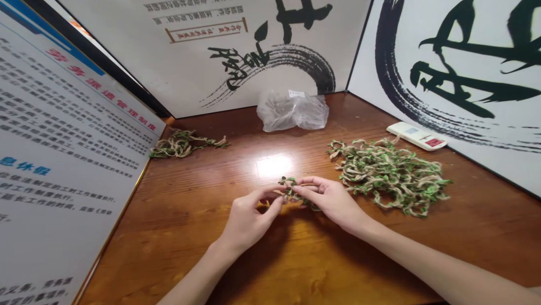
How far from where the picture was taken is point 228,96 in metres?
0.56

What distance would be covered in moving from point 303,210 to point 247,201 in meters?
0.13

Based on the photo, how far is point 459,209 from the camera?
26.6cm

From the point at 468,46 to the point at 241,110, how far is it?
57.1cm

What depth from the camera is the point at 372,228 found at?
0.637 feet

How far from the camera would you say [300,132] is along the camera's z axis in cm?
45.7

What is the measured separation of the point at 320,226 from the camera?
0.910ft

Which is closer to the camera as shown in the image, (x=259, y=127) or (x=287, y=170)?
(x=287, y=170)

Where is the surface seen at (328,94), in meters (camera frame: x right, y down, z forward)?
(0.235, -0.312, 0.610)

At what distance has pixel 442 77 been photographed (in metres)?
0.31

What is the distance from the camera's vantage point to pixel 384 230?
193 millimetres

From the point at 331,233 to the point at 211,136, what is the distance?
1.501 ft

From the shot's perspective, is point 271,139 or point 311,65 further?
point 311,65

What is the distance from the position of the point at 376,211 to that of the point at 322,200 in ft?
0.44

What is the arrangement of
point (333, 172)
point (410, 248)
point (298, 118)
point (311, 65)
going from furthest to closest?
1. point (311, 65)
2. point (298, 118)
3. point (333, 172)
4. point (410, 248)

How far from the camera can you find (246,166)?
0.39 metres

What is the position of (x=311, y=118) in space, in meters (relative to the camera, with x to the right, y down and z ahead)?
(0.121, -0.132, 0.444)

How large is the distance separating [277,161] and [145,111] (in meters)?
0.49

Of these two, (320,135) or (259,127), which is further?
(259,127)

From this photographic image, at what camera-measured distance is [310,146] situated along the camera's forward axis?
1.346 feet

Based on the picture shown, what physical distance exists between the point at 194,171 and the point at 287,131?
29.4 centimetres

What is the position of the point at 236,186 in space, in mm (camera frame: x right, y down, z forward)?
(-76, 100, 359)

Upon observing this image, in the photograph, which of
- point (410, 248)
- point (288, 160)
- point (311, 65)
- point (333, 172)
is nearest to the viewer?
point (410, 248)
